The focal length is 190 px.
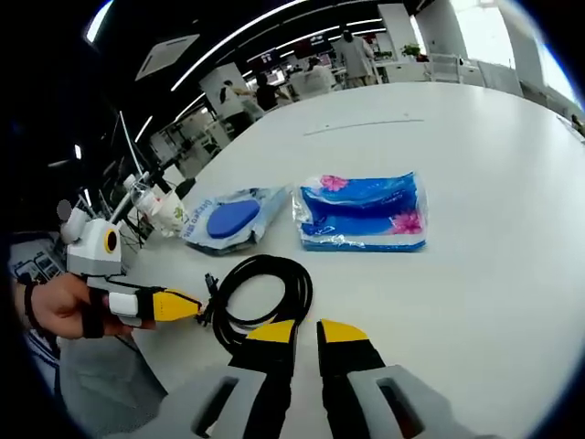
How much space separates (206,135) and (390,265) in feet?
14.804

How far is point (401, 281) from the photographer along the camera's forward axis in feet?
0.464

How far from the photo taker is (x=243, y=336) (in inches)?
6.11

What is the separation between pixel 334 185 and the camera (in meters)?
0.250

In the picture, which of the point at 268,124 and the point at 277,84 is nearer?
the point at 268,124

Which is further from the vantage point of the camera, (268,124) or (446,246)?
(268,124)

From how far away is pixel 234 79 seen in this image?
3080 mm

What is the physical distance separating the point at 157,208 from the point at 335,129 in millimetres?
439

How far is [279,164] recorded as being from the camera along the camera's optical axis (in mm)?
380

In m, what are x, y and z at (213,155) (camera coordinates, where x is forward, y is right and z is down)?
(3.816, -2.014, -1.658)

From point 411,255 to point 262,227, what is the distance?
16.1 cm

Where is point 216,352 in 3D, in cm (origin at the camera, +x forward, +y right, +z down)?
(15.5, -8.9, 12.7)

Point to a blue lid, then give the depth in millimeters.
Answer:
(228, 219), 284 millimeters

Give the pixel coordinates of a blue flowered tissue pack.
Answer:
[361, 211]

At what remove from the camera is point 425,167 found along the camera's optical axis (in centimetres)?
21.6

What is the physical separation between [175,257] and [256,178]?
0.739 ft

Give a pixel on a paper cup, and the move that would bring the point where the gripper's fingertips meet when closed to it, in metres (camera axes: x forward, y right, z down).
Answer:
[164,211], offset (0.173, -0.274, -0.089)

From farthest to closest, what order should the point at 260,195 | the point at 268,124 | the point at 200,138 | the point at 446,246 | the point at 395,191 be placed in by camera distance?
the point at 200,138
the point at 268,124
the point at 260,195
the point at 395,191
the point at 446,246

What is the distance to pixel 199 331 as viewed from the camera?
180mm

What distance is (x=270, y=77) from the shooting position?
276.1 cm
